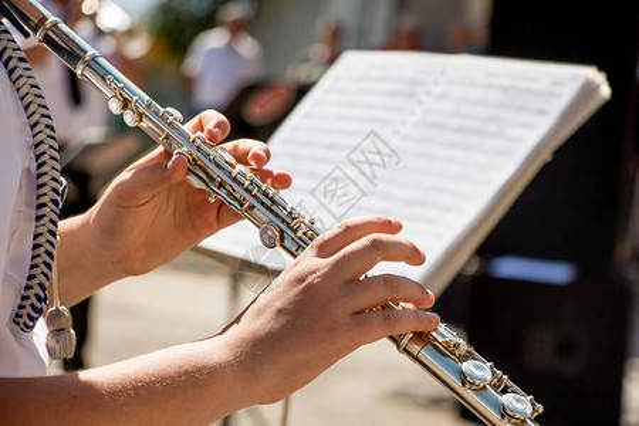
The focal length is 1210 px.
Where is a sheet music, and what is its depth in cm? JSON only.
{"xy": [423, 148], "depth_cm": 103.4}
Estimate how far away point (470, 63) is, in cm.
111.7
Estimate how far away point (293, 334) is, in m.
0.72
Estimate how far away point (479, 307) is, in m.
1.52
